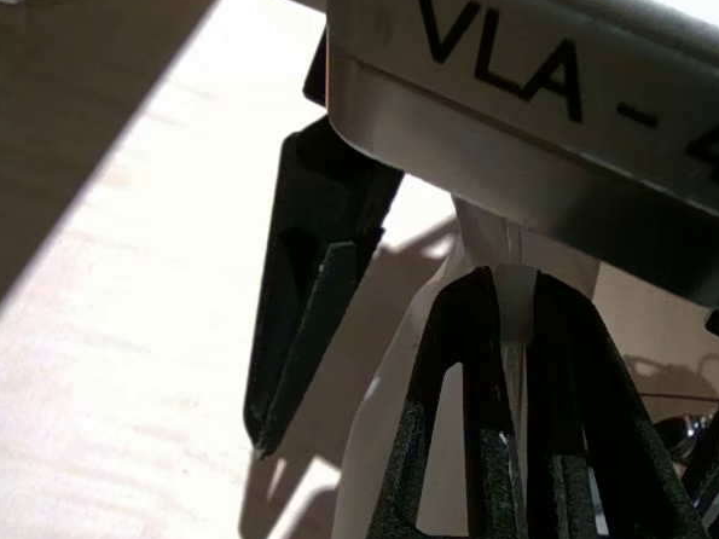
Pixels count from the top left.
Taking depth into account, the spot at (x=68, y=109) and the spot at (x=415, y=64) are 0.27 m apart.
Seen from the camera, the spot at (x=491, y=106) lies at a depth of 0.08 m.
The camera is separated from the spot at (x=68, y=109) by 0.33 m.
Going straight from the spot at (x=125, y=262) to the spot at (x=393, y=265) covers 0.10 m.
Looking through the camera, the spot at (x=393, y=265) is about 0.31 m away.
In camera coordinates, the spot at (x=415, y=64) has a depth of 0.08 m.
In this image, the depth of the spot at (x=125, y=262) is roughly 0.30 m.
